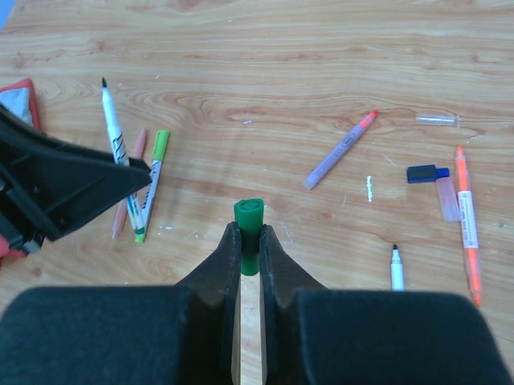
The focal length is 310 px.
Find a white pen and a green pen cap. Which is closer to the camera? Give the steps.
White pen: at (397, 269), depth ≈ 26.4 cm
Green pen cap: at (249, 210), depth ≈ 13.4 cm
Compare the depths: 13.4 < 26.4
Answer: green pen cap
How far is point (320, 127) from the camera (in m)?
0.334
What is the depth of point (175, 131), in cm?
39.4
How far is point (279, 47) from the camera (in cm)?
38.3
